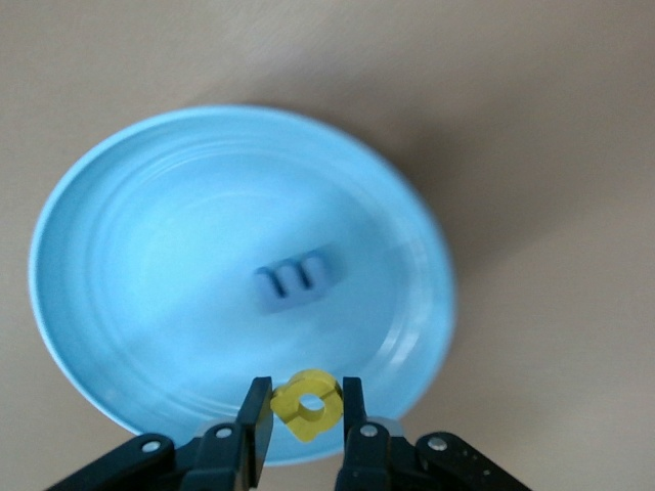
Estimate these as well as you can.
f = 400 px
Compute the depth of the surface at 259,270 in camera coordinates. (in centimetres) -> Depth: 19.8 cm.
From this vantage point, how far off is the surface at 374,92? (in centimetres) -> I'd say 17.2 cm.
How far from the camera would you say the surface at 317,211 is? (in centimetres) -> It's 18.7 cm away.
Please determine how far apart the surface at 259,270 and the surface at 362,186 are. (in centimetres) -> About 6.7 cm apart.
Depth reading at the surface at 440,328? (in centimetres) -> 19.6 cm or so.
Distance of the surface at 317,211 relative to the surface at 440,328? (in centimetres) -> About 8.4 cm.
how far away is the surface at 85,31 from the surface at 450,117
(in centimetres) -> Looks like 15.8 cm.
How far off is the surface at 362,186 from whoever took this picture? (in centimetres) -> The depth is 17.7 cm.
